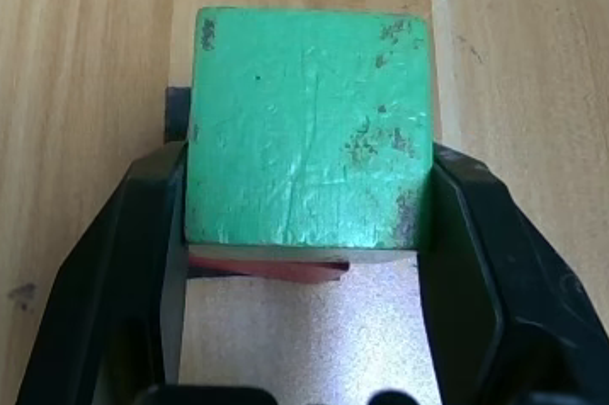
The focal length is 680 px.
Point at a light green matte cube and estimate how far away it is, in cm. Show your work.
Position in the image: (312, 101)
Edge pixels: (190, 130), (431, 139)
Apparent span = sqrt((431 - 190)^2 + (139 - 130)^2) = 241 px
Actual span ≈ 4.0 cm
Distance = focal length * actual span / apparent span = 680 * 4.0 / 241 = 11.3 cm
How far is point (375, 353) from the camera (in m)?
0.18
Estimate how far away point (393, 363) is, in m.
0.18
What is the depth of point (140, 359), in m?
0.08
